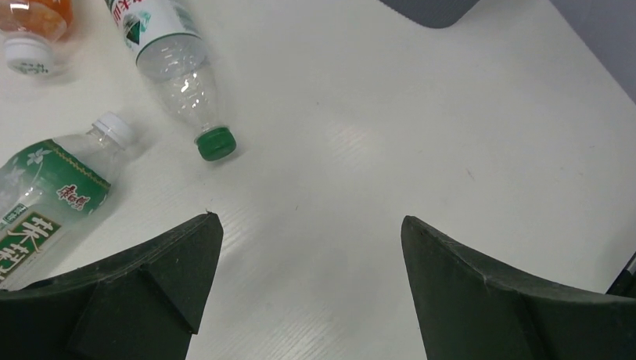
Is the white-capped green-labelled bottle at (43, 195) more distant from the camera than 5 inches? Yes.
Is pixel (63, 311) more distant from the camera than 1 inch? Yes.
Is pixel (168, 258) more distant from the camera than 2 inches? Yes.
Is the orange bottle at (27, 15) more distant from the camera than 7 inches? Yes.
